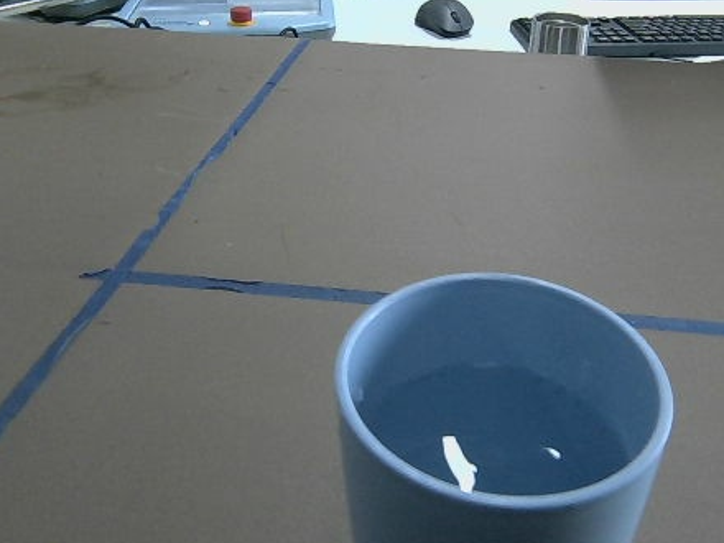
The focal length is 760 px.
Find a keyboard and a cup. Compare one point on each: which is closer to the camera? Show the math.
Keyboard: at (632, 35), depth ≈ 106.4 cm
Cup: at (504, 408), depth ≈ 21.9 cm
Compare the depths: 21.9 < 106.4
Answer: cup
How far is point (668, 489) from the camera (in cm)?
28.1
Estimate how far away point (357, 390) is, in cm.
19.2
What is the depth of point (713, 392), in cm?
32.7
